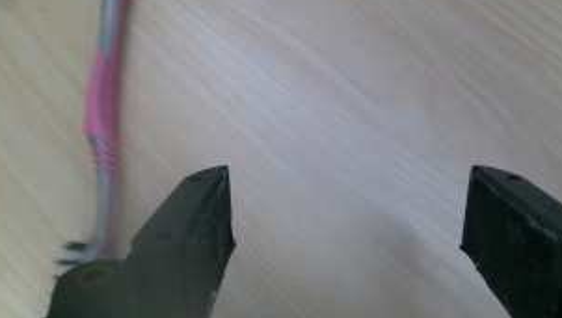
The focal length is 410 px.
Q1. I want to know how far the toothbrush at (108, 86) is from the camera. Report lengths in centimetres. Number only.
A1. 17.8

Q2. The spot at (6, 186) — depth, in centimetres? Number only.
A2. 17.4

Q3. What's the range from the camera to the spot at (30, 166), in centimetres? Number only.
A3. 17.4

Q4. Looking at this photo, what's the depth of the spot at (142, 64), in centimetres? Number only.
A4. 18.0

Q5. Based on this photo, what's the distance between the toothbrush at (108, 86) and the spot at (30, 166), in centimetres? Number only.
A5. 4.6

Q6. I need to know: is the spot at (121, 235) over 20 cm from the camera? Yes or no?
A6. No

